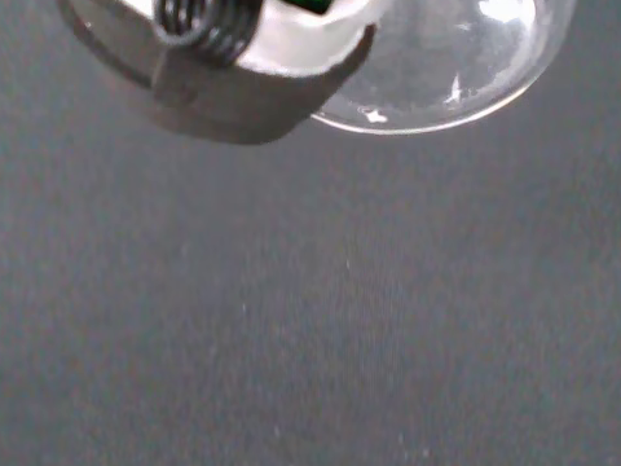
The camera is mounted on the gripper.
### In terms of distance to the camera, which is greater: the point at column 335, row 399 or the point at column 382, row 189?
The point at column 382, row 189.

### Estimate the true distance between the point at column 114, row 294 and the point at column 382, row 189.
10.3cm.

### Checking: how far is the point at column 452, row 317 from the point at column 409, row 237?
3.5cm.

### Less than 46cm from the camera: is that where the point at column 114, row 294 is? Yes or no?
Yes.

### what is distance of the point at column 409, row 237 to the camera
27.8cm.

### Any idea how far the point at column 335, row 399 is from the point at column 252, row 343?
3.3cm.

